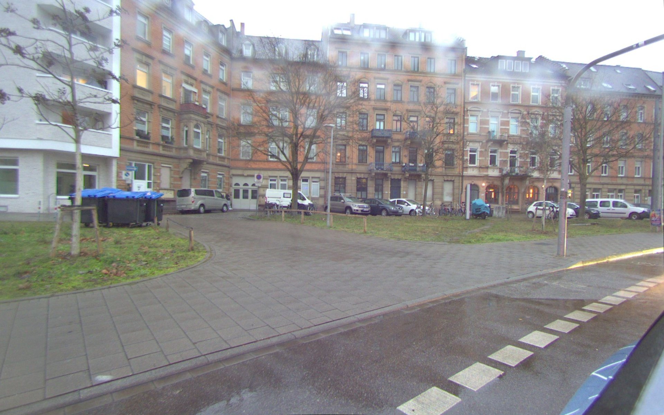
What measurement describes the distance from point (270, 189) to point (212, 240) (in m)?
22.6

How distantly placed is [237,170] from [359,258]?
31.0m

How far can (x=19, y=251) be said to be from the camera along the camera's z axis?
7840mm

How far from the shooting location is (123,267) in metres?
6.44

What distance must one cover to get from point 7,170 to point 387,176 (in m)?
32.2

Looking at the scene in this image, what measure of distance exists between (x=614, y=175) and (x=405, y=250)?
153 ft

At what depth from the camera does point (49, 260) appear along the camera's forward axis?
6.54 m

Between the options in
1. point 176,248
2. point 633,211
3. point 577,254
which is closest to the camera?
point 176,248

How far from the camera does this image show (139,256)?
7524mm

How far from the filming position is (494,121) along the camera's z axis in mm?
40659

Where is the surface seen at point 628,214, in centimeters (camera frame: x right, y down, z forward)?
(2491, 90, 2845)

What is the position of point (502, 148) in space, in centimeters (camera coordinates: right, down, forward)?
(2057, -620, 4035)

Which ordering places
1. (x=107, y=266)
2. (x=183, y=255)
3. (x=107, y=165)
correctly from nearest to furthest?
1. (x=107, y=266)
2. (x=183, y=255)
3. (x=107, y=165)

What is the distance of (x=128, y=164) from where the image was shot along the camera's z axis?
25.3 metres

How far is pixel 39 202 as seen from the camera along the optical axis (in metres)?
17.2

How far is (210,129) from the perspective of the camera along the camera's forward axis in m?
33.8

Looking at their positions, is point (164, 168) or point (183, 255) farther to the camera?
point (164, 168)

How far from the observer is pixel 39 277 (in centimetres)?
566

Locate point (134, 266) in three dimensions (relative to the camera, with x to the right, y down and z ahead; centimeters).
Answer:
(-376, 117, 666)

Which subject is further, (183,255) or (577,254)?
(577,254)

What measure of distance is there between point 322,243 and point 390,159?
29792 mm

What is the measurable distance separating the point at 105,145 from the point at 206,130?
939cm

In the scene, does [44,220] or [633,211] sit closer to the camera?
[44,220]
